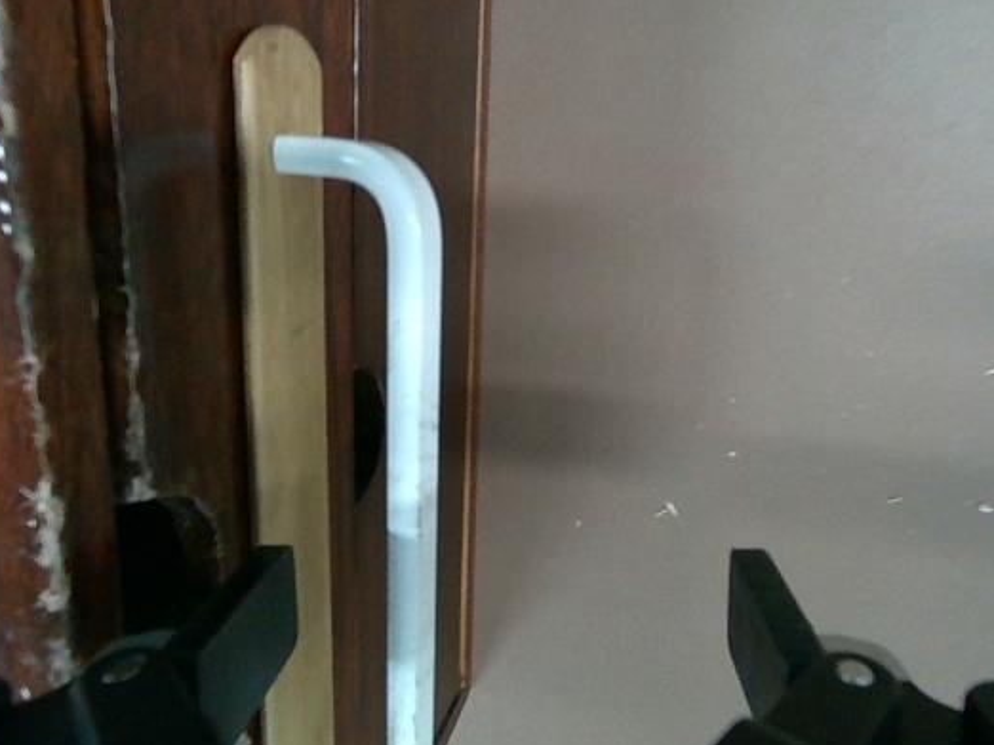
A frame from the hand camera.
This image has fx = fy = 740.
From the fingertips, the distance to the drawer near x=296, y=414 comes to 6cm.
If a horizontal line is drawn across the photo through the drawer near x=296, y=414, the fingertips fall below it.
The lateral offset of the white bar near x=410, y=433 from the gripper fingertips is 2cm left.
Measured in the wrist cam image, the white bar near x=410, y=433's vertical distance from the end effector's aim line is 4cm up.
